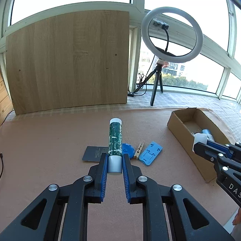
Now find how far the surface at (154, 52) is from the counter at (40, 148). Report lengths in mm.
564 millimeters
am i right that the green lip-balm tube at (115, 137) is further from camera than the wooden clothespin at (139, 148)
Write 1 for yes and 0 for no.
0
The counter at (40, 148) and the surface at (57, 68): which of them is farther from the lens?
The surface at (57, 68)
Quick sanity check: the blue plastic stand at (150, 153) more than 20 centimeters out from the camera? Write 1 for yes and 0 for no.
1
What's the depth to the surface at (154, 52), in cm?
42.0 centimeters
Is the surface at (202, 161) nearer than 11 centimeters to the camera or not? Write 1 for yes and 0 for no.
0
